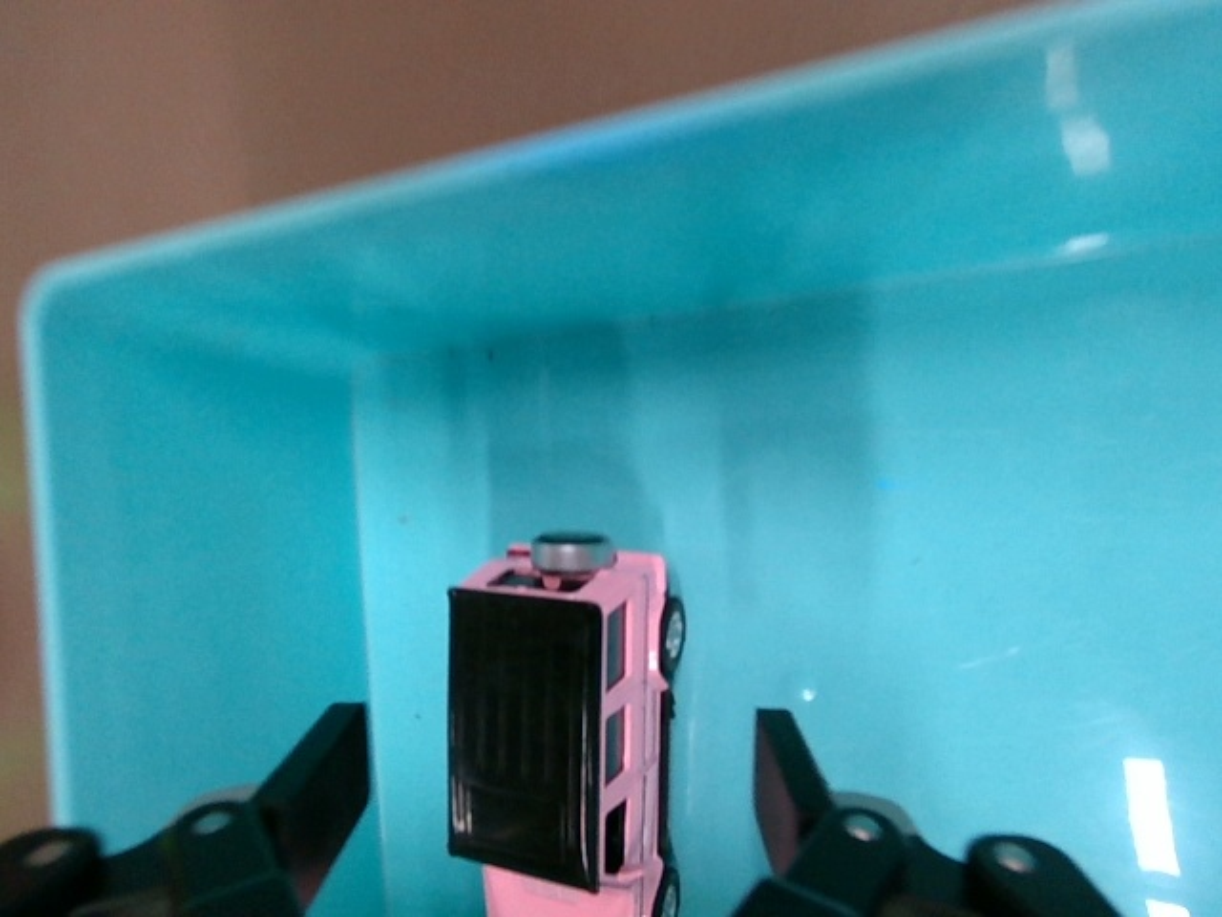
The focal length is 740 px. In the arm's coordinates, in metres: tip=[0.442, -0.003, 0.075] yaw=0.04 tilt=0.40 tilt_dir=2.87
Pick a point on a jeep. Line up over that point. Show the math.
Jeep: pixel (566, 747)
Spot straight below the gripper: (580, 720)
Offset right in the image ≈ -0.003 m
Offset up in the image ≈ -0.007 m
Image right, in the arm's axes = (cos(yaw), sin(yaw)) = (cos(0.04), sin(0.04)) = (0.999, 0.040)
Image up, in the arm's axes = (-sin(yaw), cos(yaw)) = (-0.040, 0.999)
Move = offset right × image right + offset up × image up = -0.003 × (0.999, 0.040) + (-0.007) × (-0.040, 0.999) = (-0.003, -0.007) m
Goal = tip + move = (0.442, -0.003) + (-0.003, -0.007) = (0.439, -0.010) m
Length of the move = √((-0.003)² + (-0.007)²) = 0.008 m
Lined up before the move (within 0.02 m)? 0.008 < 0.02, so yes
